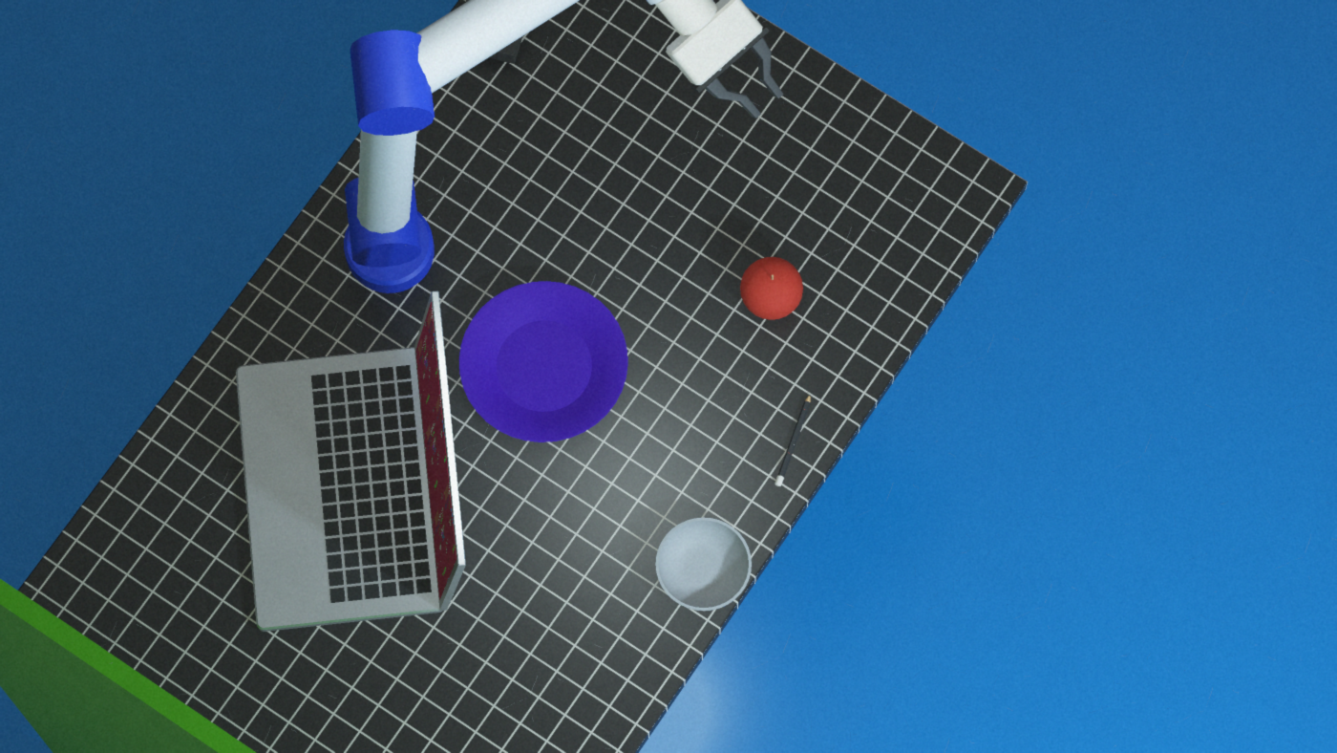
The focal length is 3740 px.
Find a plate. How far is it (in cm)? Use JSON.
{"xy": [543, 361], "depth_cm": 419.4}
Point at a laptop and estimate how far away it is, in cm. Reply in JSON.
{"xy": [351, 484], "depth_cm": 414.3}
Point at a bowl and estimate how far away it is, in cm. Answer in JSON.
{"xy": [703, 564], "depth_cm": 412.3}
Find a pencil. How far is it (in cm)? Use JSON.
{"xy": [793, 441], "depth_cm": 416.2}
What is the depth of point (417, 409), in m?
4.169
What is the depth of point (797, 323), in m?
4.210
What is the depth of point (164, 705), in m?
3.510
